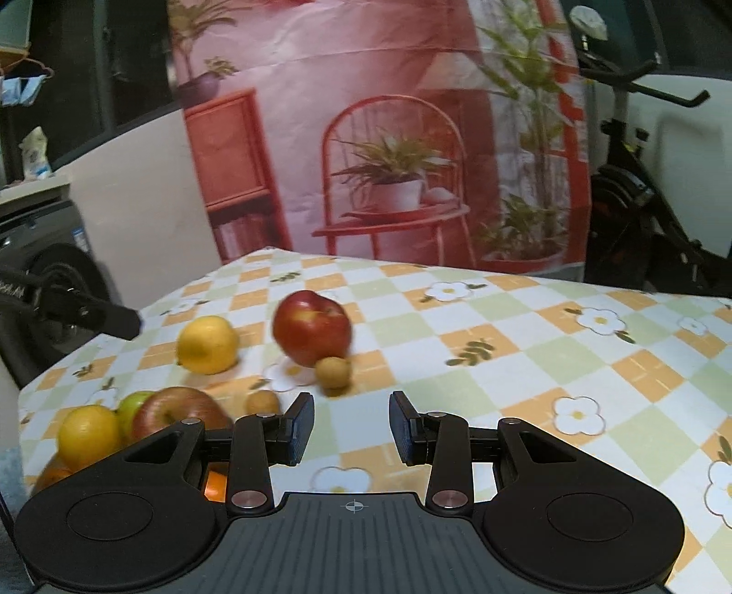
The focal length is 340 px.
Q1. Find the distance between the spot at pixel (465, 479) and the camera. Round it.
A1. The range from the camera to the spot at pixel (465, 479) is 0.06 metres.

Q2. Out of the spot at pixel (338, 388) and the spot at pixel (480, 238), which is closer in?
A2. Between the spot at pixel (480, 238) and the spot at pixel (338, 388), the nearer to the camera turns out to be the spot at pixel (338, 388).

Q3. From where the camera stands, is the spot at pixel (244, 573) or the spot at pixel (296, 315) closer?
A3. In the depth comparison of the spot at pixel (244, 573) and the spot at pixel (296, 315), the closer one is the spot at pixel (244, 573).

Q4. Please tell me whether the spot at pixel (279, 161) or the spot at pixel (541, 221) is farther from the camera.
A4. From the camera's viewpoint, the farther of the spot at pixel (279, 161) and the spot at pixel (541, 221) is the spot at pixel (541, 221).

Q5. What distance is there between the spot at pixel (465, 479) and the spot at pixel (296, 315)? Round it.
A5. The spot at pixel (296, 315) lies at a distance from the spot at pixel (465, 479) of about 0.22 metres.

